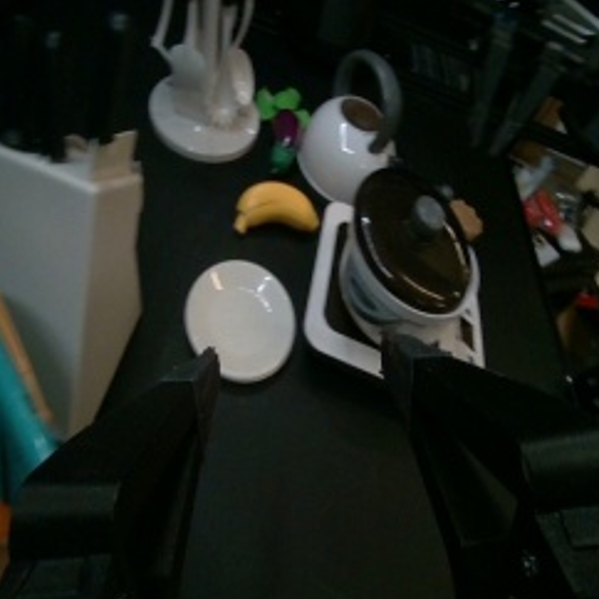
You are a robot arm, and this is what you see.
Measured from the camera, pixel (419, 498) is 31.7 cm away.
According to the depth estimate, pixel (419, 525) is 30.7 cm from the camera.
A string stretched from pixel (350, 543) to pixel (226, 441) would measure 10.8 cm.
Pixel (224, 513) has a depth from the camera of 27.6 cm.
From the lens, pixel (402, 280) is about 27.8 cm away.
